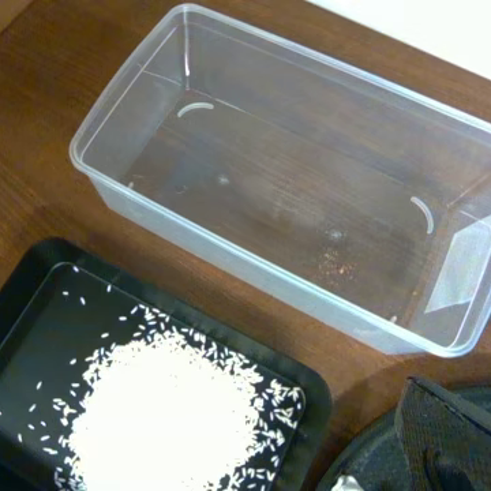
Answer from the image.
The depth of the black tray @ x=23, y=345 is 0.38 m.
In the photo, the black tray @ x=23, y=345 is found to the left of the gripper.
